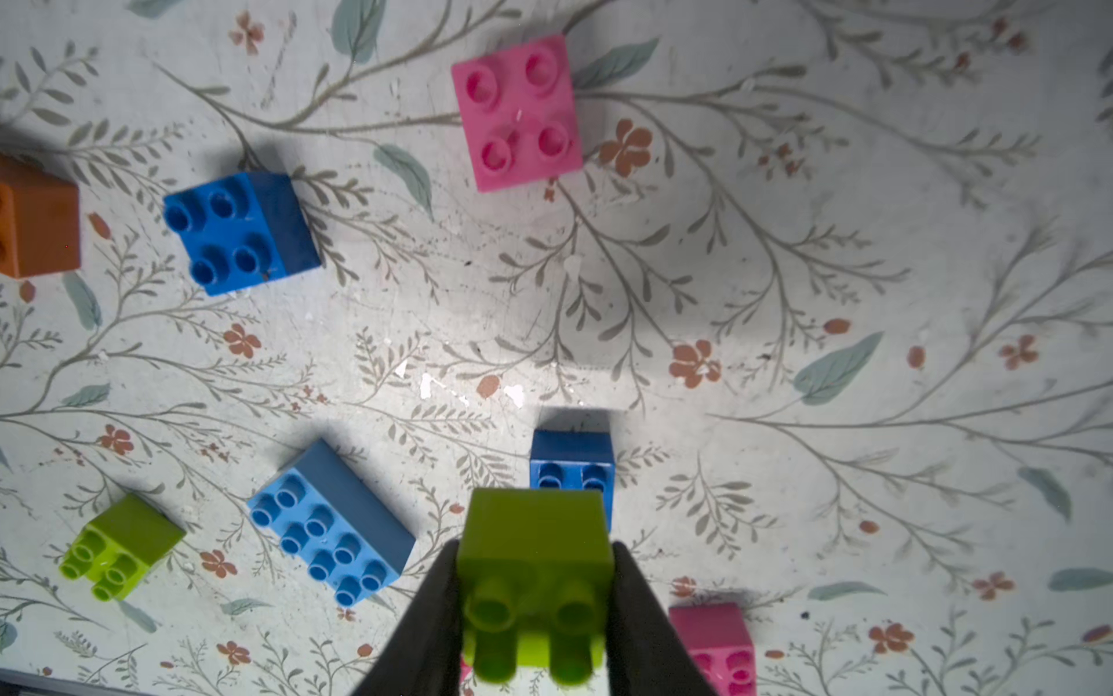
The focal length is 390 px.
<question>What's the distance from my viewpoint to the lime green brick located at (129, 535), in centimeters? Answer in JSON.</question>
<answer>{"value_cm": 17.9}</answer>
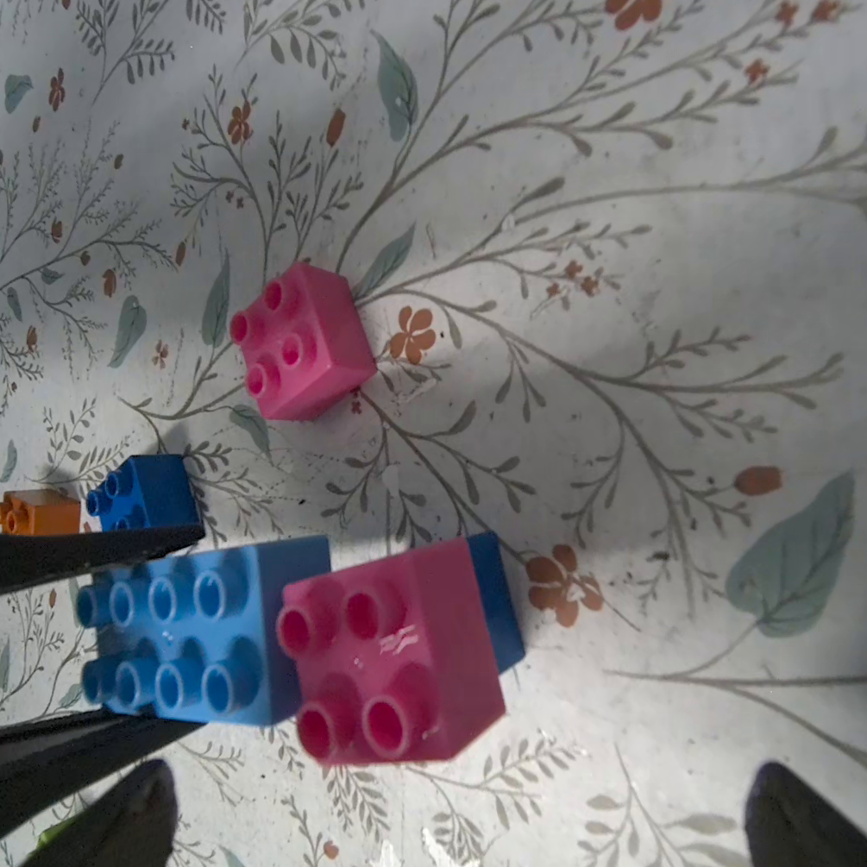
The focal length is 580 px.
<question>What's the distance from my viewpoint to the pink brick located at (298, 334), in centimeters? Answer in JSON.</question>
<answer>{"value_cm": 15.6}</answer>
